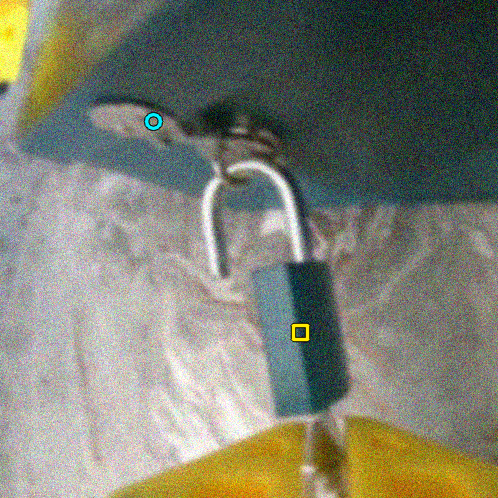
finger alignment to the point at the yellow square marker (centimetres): 0.4 to the left, 2.5 up
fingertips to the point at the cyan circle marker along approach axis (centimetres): 2.5
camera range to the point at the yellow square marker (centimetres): 8.2
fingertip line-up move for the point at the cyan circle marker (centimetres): 3.2 to the left, 5.5 up
